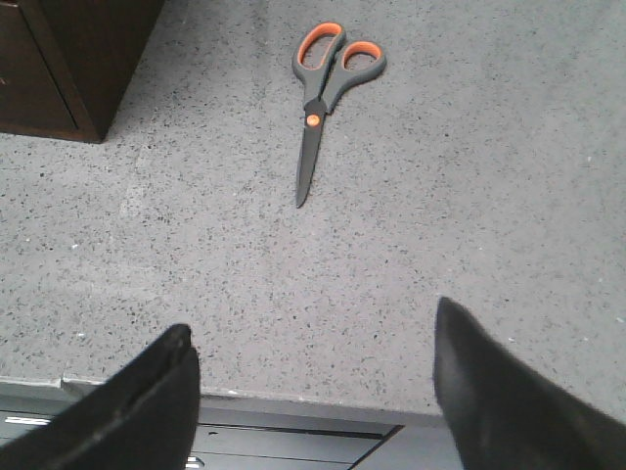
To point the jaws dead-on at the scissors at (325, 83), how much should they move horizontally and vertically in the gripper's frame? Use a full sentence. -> It's 0.7 centimeters right and 3.9 centimeters up in the gripper's frame.
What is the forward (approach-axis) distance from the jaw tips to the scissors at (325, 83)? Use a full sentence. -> Only counting the approach direction, the scissors at (325, 83) is forward of the fingertip plane by 32.5 centimeters.
